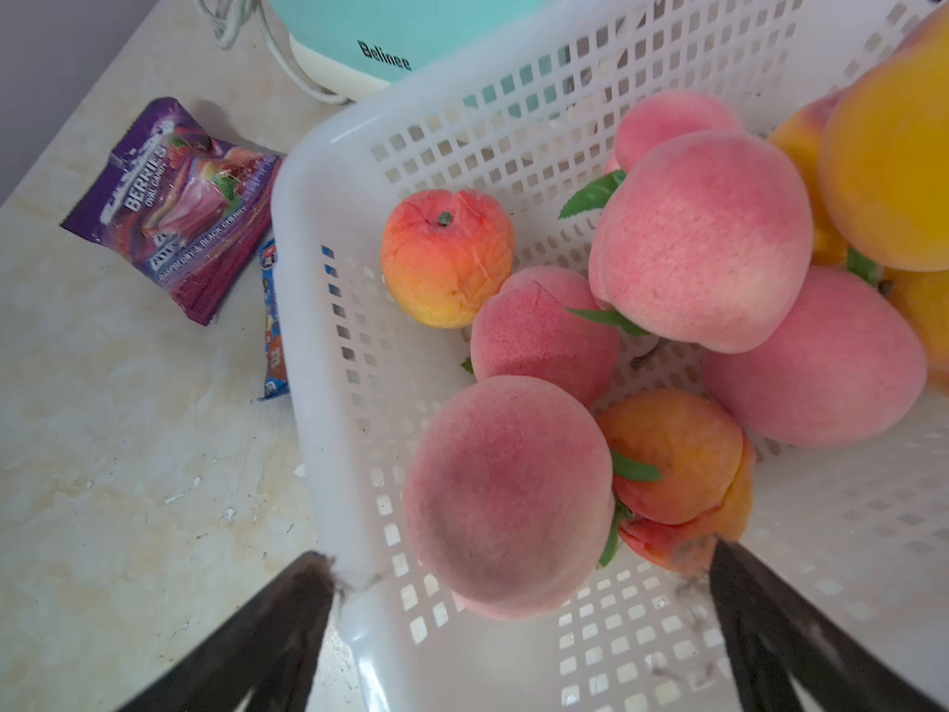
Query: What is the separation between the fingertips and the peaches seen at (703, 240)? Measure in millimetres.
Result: Around 107 millimetres, I'd say.
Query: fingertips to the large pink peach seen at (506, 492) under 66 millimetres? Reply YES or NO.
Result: YES
